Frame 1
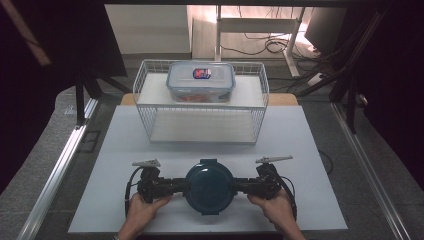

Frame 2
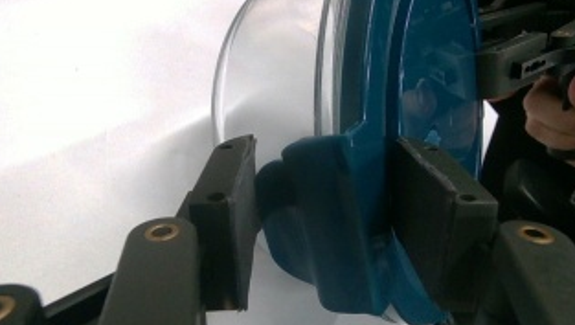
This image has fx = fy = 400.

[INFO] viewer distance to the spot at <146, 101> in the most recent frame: 18 centimetres
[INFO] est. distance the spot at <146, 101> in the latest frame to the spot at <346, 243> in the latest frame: 12 centimetres
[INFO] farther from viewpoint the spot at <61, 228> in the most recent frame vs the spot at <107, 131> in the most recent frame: The spot at <107, 131> in the most recent frame
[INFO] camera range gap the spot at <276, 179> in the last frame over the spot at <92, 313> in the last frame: 4 centimetres
